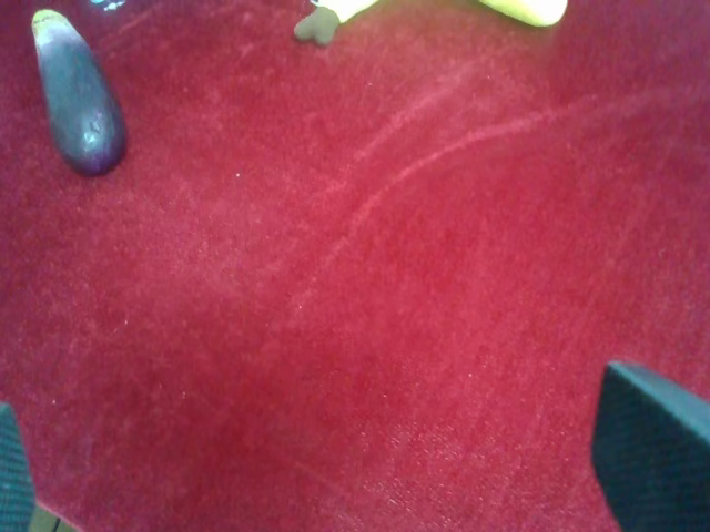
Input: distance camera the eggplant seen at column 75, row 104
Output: About 40.9 centimeters.
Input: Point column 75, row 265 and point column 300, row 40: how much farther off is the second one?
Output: About 8.4 centimeters.
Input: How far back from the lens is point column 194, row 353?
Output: About 37.8 centimeters.
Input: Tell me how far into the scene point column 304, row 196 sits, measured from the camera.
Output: About 42.6 centimeters.
